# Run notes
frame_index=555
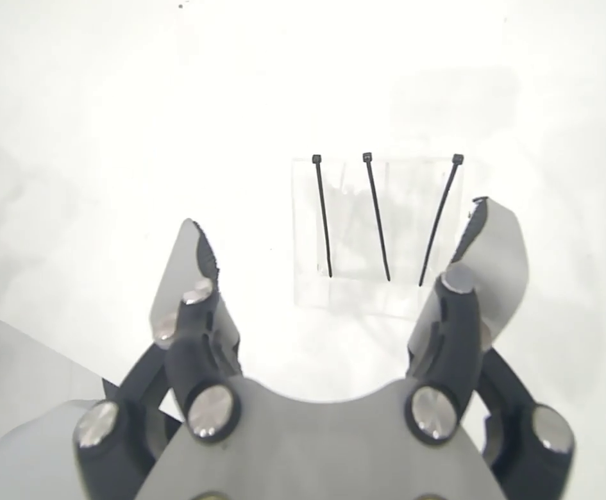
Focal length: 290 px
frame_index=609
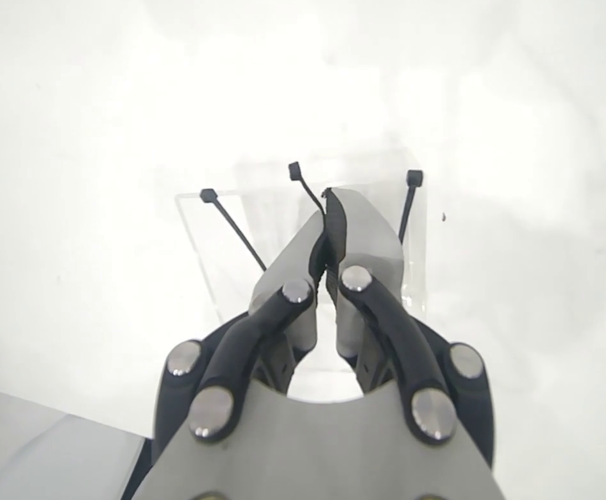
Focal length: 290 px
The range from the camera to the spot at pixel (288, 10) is 10.1 cm.
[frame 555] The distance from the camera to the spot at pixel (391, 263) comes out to 20.1 cm.
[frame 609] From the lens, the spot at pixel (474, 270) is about 13.9 cm away.
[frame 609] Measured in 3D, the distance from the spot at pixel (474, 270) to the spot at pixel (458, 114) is 8.0 cm.
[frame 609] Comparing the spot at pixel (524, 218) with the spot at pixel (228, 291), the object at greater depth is the spot at pixel (228, 291).
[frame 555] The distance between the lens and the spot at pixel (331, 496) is 5.6 cm.
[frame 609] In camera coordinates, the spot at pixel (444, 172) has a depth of 11.7 cm.
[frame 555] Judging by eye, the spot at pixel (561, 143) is 13.5 cm from the camera.
